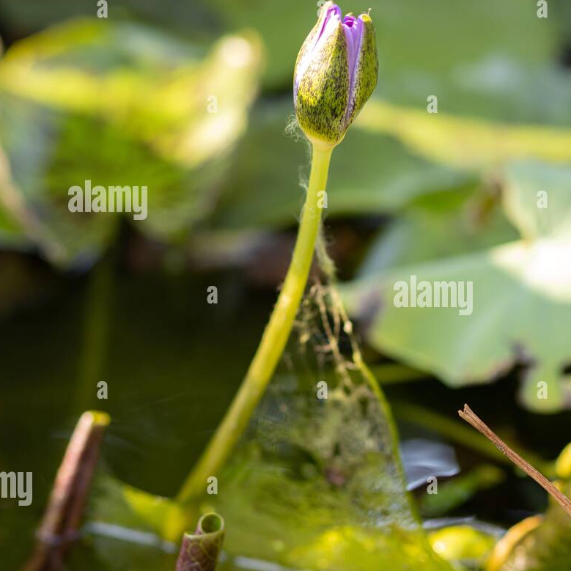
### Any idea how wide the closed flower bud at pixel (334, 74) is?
2.9cm

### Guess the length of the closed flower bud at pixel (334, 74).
4.6cm

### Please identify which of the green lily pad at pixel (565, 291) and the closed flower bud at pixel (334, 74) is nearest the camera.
the closed flower bud

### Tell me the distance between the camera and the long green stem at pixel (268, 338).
50.0cm

